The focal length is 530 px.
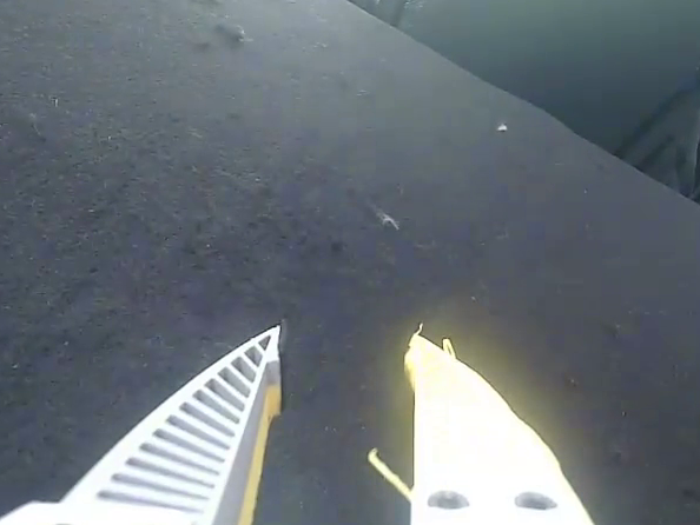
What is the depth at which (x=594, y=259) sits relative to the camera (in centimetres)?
31.7

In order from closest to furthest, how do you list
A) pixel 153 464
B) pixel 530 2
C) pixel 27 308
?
pixel 153 464 < pixel 27 308 < pixel 530 2

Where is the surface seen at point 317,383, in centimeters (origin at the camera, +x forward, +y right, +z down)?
(21.5, -1.3, 4.8)

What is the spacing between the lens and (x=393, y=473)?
0.20 m

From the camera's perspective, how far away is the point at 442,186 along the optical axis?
321 millimetres

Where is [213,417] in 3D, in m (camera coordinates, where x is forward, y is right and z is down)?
(0.100, -0.025, 0.029)

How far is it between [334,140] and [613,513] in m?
0.23

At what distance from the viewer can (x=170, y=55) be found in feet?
1.08

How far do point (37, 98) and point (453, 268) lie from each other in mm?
232

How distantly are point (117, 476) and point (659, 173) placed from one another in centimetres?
96.2

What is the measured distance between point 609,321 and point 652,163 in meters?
0.68

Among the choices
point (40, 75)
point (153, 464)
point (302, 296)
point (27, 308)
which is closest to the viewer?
point (153, 464)

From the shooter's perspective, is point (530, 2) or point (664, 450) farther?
point (530, 2)

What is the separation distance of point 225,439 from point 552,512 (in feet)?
0.18

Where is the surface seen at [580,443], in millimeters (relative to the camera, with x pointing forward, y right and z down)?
(233, 98, 77)

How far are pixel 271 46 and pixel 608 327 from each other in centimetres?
27.8

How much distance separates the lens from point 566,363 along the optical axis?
25.9 centimetres

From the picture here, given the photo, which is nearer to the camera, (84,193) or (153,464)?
(153,464)

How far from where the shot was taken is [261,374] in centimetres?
11.6

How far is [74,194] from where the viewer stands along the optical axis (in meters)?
0.24

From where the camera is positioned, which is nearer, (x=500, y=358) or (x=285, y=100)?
(x=500, y=358)

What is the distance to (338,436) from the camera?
0.668 ft

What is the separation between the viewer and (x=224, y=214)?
25.8cm
